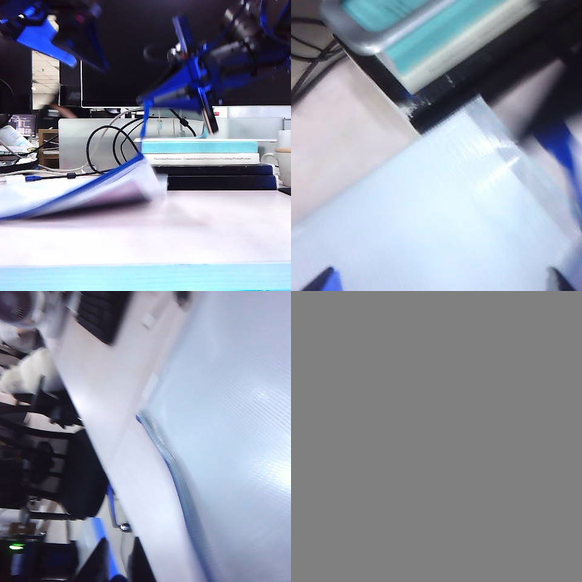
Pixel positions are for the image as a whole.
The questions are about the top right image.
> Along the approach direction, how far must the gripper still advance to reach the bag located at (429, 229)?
Roughly 178 millimetres.
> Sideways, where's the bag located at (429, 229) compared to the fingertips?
Left: 34 millimetres.
